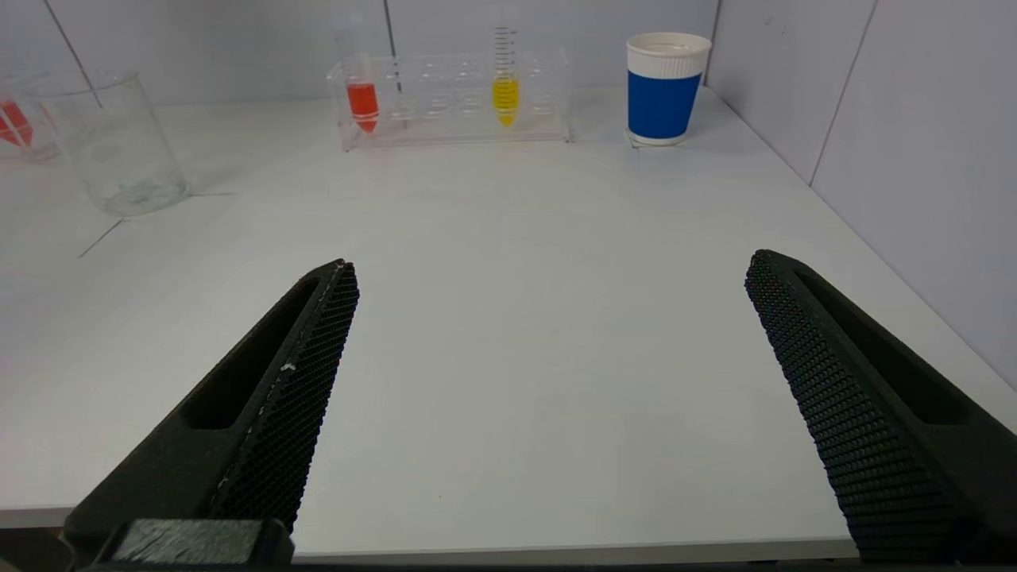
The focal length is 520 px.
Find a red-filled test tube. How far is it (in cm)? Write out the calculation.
Position in the image: (361, 94)
Edge pixels: (359, 82), (369, 132)
Size in the image = sqrt((369 - 359)**2 + (132 - 82)**2) = 51 px
Physical size ~ 4.8 cm
Depth = focal length * physical size / size in the image = 520 * 4.8 / 51 = 48.9 cm
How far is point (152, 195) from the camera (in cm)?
44.4
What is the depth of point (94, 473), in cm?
24.3
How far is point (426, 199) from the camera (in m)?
0.445
